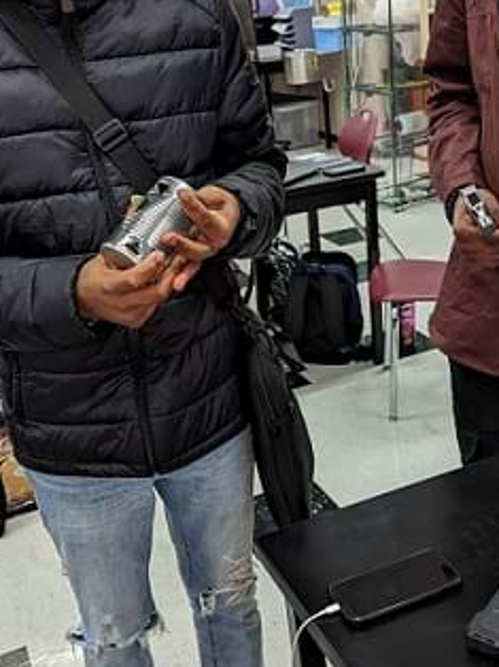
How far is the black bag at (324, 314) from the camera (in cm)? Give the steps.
Edges: (324, 251), (324, 365)
Actual size ~ 39.2 cm
Apparent size = 365 - 251 = 114 px
Focal length ~ 870 px
Distance from the camera = focal length * actual size / apparent size = 870 * 39.2 / 114 = 299.2 cm
